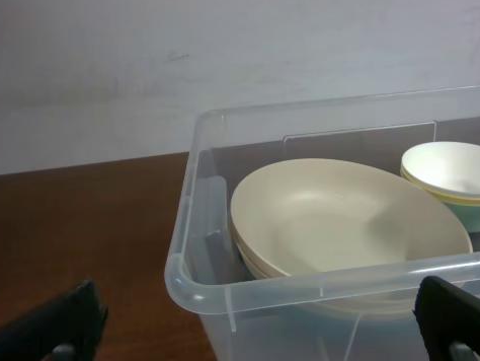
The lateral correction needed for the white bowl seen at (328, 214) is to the right.
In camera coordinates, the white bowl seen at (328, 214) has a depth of 363 mm.
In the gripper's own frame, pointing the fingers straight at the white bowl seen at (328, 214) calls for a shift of 71 mm to the right and 122 mm down.
